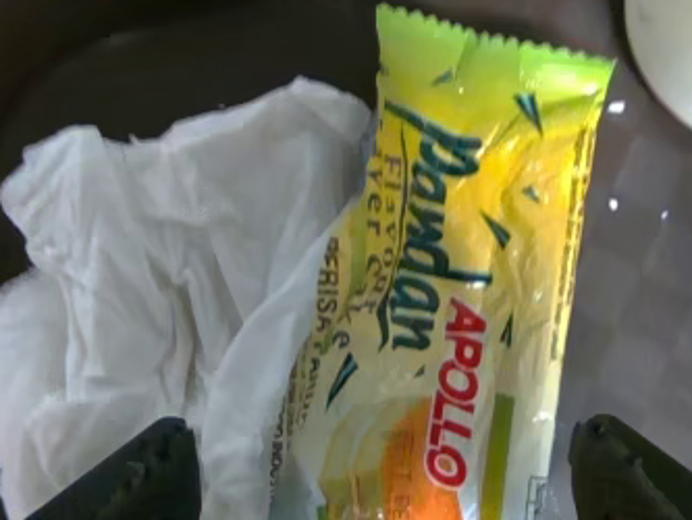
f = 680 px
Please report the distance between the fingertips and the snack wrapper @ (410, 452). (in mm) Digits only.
10
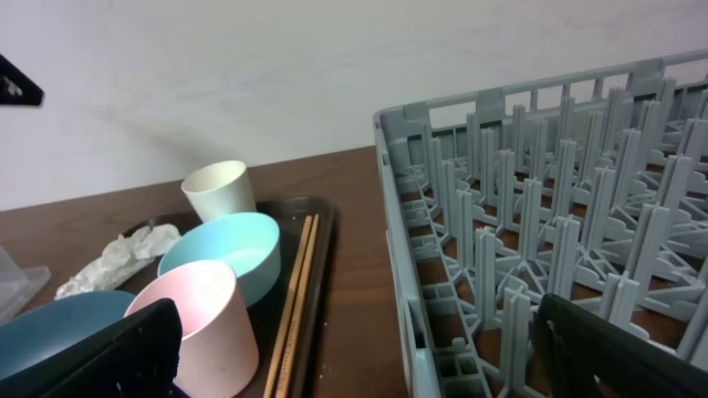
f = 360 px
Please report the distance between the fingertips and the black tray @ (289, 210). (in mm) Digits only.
390
